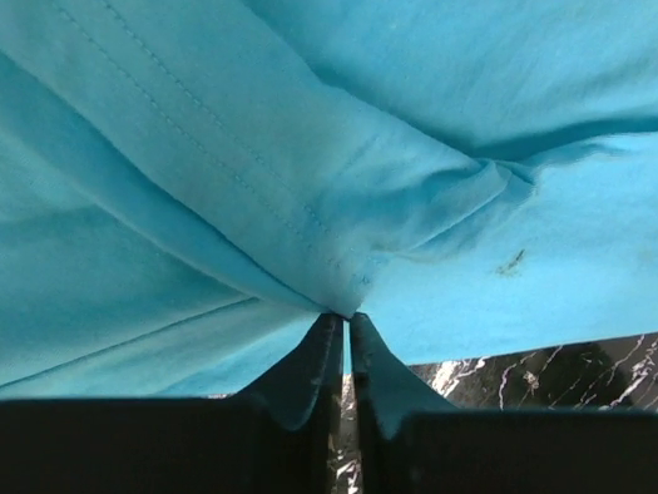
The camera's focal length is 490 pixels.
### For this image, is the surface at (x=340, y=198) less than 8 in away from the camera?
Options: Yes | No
Yes

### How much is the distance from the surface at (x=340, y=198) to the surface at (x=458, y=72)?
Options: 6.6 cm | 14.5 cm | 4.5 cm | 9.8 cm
4.5 cm

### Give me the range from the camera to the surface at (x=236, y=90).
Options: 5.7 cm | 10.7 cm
10.7 cm

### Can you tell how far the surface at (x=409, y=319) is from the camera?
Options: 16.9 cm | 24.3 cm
16.9 cm

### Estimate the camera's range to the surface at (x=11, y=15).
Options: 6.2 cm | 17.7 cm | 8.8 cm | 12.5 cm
8.8 cm

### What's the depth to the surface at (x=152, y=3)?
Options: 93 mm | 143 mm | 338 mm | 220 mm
93 mm

